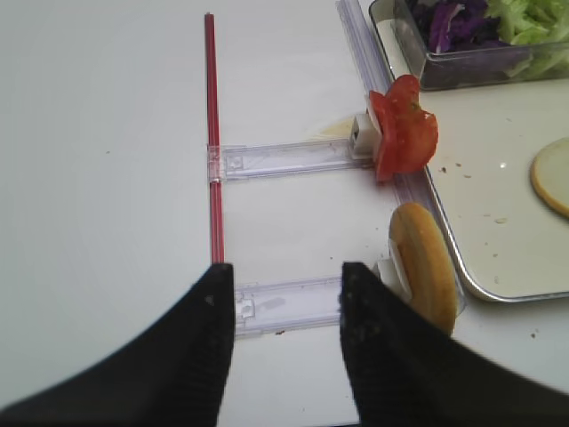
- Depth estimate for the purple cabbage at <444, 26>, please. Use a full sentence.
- The camera depth at the purple cabbage at <444, 26> is 449 mm.
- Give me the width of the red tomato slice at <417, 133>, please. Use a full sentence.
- Width-wise, the red tomato slice at <417, 133> comes in at 32 mm.
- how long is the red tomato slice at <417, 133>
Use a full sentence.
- The maximum extent of the red tomato slice at <417, 133> is roughly 46 mm.
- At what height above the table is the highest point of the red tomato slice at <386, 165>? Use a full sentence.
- Measured up from the table, the highest point of the red tomato slice at <386, 165> is at 56 mm.
